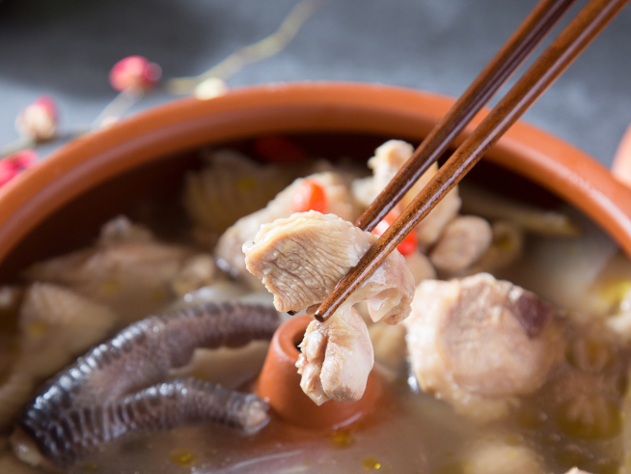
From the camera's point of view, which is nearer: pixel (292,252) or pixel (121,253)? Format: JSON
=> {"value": "pixel (292,252)"}
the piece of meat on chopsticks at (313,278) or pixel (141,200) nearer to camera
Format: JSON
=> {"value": "piece of meat on chopsticks at (313,278)"}
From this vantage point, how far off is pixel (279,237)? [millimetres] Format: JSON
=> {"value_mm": 239}
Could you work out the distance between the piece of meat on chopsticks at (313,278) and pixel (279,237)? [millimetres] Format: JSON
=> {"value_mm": 13}
